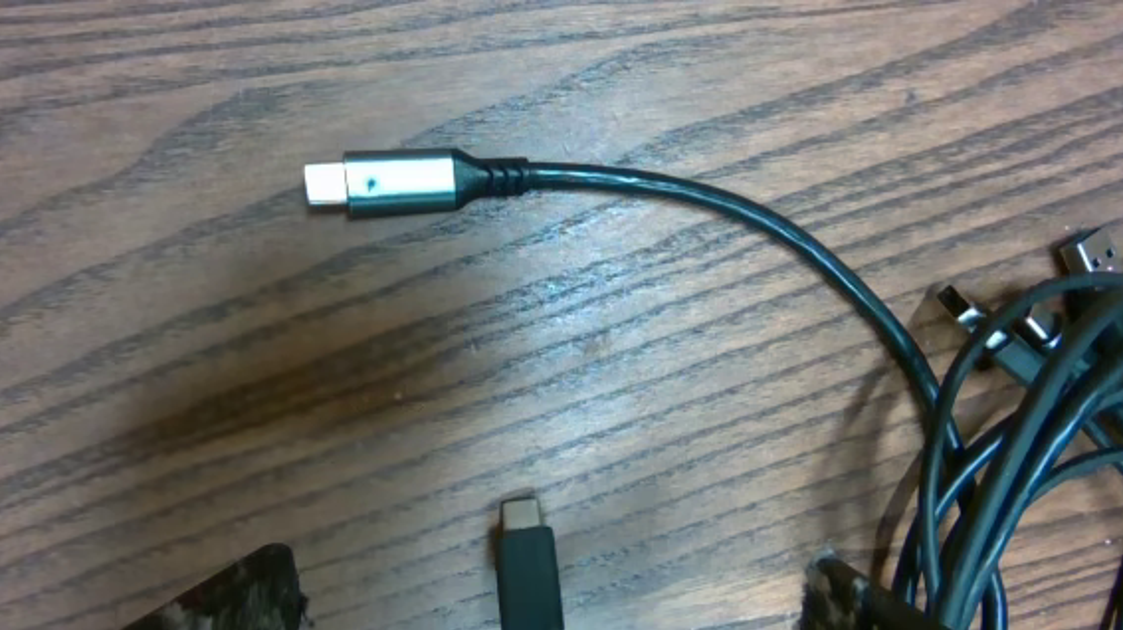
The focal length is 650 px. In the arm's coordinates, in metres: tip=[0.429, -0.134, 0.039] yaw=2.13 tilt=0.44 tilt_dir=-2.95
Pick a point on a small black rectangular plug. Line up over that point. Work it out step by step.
Small black rectangular plug: at (527, 575)
Spot straight below the gripper: (522, 508)
Error right in the image ≈ 0.001 m
Error up in the image ≈ -0.011 m
Image right, in the arm's axes = (cos(yaw), sin(yaw)) = (cos(2.13), sin(2.13)) = (-0.531, 0.848)
Image up, in the arm's axes = (-sin(yaw), cos(yaw)) = (-0.848, -0.531)
Move = error right × image right + error up × image up = 0.001 × (-0.531, 0.848) + (-0.011) × (-0.848, -0.531) = (0.009, 0.007) m
Goal = tip + move = (0.429, -0.134) + (0.009, 0.007) = (0.438, -0.127) m
Distance to move = √(0.009² + 0.007²) = 0.011 m
Lined up before the move (within 0.02 m)? 0.011 < 0.02, so yes
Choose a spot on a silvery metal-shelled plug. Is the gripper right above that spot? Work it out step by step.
Silvery metal-shelled plug: at (385, 183)
Spot straight below the gripper: (522, 508)
Error right in the image ≈ -0.027 m
Error up in the image ≈ 0.066 m
Image right, in the arm's axes = (cos(yaw), sin(yaw)) = (cos(2.13), sin(2.13)) = (-0.531, 0.848)
Image up, in the arm's axes = (-sin(yaw), cos(yaw)) = (-0.848, -0.531)
Move = error right × image right + error up × image up = -0.027 × (-0.531, 0.848) + 0.066 × (-0.848, -0.531) = (-0.042, -0.058) m
Goal = tip + move = (0.429, -0.134) + (-0.042, -0.058) = (0.387, -0.192) m
Distance to move = √((-0.042)² + (-0.058)²) = 0.072 m
Lined up (within 0.02 m)? 0.072 ≥ 0.02, so no
